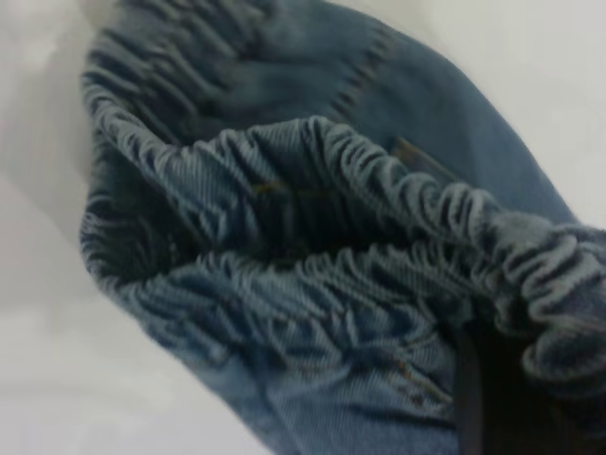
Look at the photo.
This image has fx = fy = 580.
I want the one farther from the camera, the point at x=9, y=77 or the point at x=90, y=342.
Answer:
point at x=90, y=342
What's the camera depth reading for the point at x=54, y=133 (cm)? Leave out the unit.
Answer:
19.0
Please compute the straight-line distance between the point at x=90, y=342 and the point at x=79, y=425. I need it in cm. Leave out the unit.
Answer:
3.3
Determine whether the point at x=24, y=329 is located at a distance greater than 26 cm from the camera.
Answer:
No
